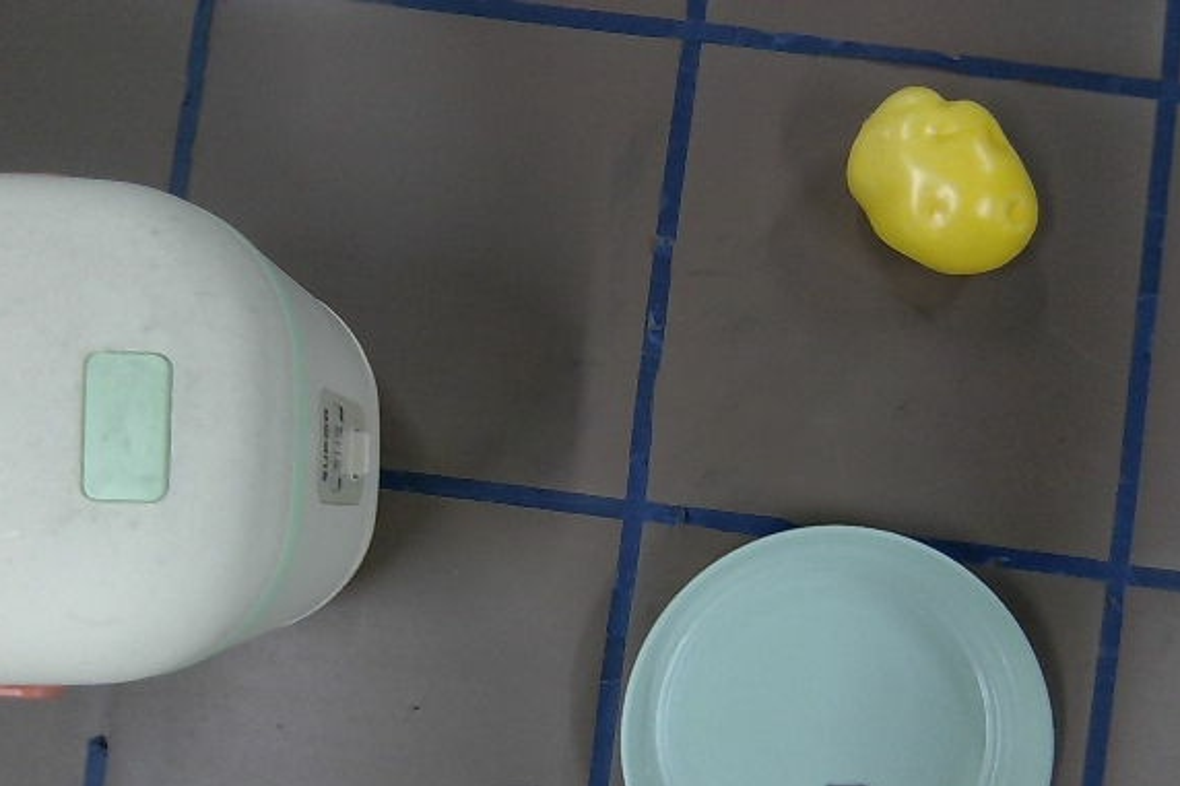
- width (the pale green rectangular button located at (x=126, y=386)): 2.5 cm
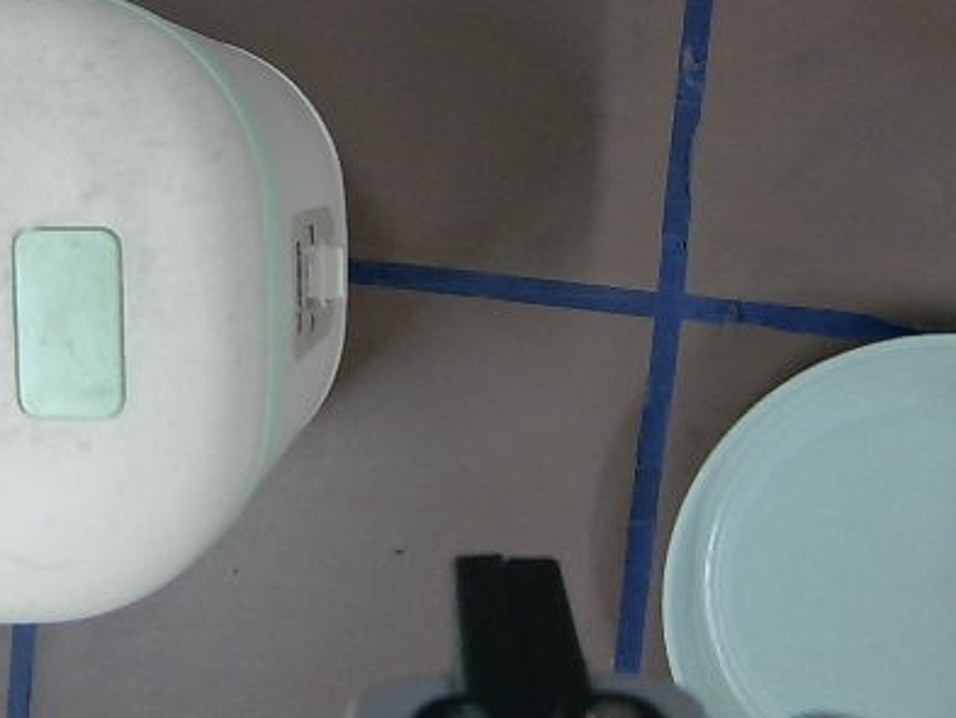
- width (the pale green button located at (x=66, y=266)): 2.5 cm
